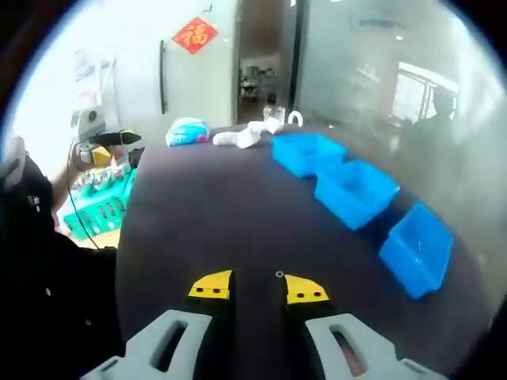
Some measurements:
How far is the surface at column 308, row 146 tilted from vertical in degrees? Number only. 22
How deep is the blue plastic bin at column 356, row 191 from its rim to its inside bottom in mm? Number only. 47
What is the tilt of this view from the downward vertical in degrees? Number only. 53
